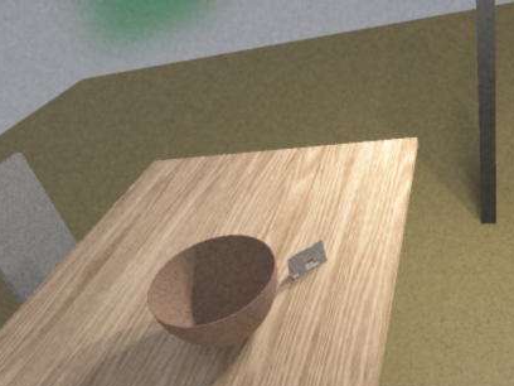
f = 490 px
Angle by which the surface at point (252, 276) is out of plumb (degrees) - 34 degrees
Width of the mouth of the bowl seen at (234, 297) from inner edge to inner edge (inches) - 10.1 inches
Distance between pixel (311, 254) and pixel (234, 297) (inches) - 7.6 inches
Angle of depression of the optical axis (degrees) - 30 degrees
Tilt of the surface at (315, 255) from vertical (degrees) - 0 degrees
